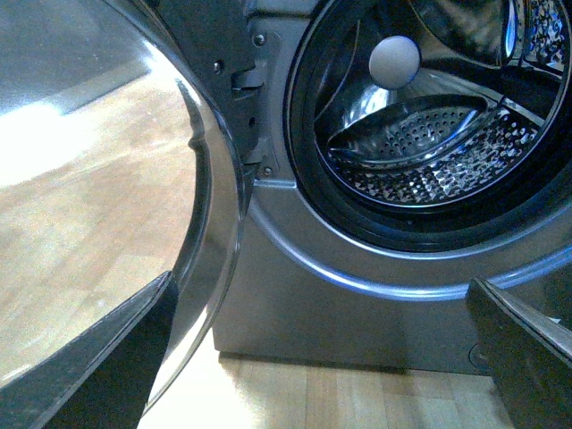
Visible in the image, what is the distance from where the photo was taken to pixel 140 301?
0.083 m

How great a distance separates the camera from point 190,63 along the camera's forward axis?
0.270m

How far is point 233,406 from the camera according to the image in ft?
1.983

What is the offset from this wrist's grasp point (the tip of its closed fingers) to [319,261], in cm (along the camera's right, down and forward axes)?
(4.1, 4.0, 42.6)

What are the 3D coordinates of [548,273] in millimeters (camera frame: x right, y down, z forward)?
(367, 76, 493)

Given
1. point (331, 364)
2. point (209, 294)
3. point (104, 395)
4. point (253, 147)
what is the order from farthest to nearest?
point (331, 364)
point (253, 147)
point (209, 294)
point (104, 395)

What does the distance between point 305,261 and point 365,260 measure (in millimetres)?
87

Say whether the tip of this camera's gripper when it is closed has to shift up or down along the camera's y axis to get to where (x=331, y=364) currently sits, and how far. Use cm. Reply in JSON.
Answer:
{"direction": "down", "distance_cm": 25.4}

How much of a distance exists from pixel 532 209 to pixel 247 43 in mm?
414

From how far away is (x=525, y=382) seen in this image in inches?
3.02

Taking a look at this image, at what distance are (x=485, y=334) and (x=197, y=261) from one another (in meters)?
0.270

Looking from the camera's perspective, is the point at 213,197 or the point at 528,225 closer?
the point at 213,197

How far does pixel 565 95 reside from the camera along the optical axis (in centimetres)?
43.3

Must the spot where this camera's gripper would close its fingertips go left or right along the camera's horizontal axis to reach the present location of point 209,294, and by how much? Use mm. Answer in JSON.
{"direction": "left", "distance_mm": 74}

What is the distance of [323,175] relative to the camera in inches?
18.18

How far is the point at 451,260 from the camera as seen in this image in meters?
0.502

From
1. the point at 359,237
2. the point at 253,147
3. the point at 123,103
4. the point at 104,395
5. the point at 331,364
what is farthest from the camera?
the point at 331,364

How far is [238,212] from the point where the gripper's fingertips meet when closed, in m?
0.186

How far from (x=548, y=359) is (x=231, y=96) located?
317 millimetres

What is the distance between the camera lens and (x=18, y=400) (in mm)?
57

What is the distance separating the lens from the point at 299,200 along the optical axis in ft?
1.549

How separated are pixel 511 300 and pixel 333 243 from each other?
423 millimetres

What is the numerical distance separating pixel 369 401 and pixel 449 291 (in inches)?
9.75

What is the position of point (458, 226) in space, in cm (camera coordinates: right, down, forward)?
(25.1, 1.0, 51.4)

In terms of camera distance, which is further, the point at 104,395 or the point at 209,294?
the point at 209,294

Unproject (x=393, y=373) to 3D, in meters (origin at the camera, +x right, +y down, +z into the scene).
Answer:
(0.202, 0.287, 0.664)

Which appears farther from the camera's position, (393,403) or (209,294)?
(393,403)
